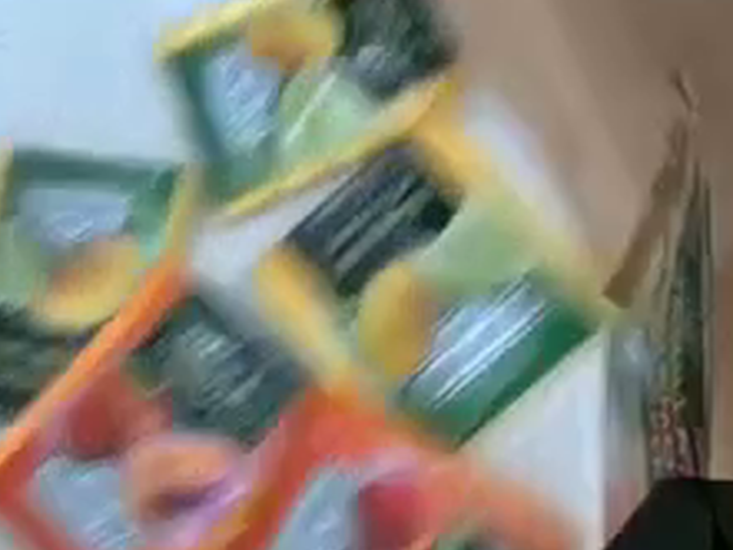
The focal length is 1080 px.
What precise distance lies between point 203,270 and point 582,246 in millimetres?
100

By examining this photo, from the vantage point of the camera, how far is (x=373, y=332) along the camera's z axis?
0.271 m

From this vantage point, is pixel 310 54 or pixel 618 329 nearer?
pixel 618 329

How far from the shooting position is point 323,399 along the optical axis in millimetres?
269

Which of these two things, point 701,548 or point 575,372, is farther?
point 575,372

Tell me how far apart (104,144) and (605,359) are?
0.525 feet

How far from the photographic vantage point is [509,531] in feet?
0.781

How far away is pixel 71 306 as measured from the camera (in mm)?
307

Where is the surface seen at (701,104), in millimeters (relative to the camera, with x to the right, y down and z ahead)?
(86, -44, 268)

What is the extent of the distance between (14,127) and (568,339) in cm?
18.2

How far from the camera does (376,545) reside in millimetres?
248

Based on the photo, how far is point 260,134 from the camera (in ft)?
1.014

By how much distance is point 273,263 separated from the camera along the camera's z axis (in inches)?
11.45

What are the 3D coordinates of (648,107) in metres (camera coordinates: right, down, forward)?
(0.073, -0.044, 0.273)

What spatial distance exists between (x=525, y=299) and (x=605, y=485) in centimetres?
5.0

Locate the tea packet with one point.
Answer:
[684, 458]

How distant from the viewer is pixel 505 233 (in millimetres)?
269
